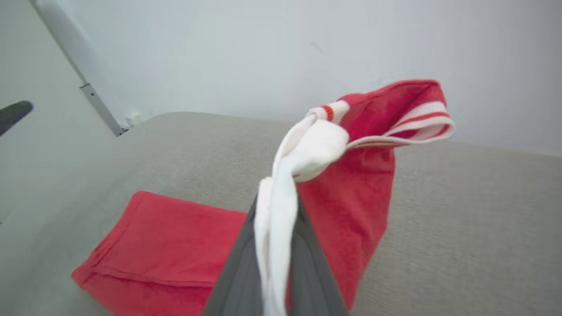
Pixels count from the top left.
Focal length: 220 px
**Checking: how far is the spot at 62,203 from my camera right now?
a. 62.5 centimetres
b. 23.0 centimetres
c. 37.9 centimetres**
c. 37.9 centimetres

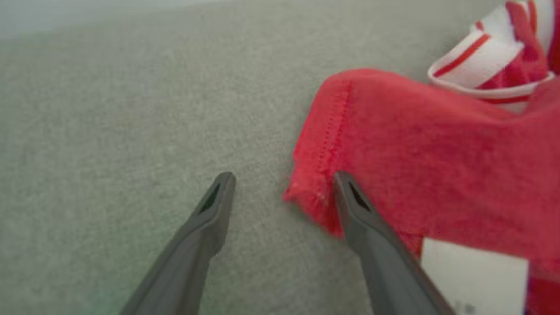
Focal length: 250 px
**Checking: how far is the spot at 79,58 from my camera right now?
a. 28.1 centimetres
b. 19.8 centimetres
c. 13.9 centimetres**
c. 13.9 centimetres

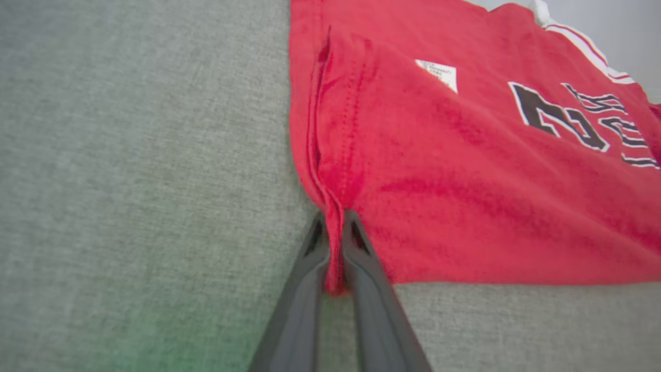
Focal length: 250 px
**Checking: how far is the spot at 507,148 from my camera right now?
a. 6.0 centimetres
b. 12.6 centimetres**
b. 12.6 centimetres

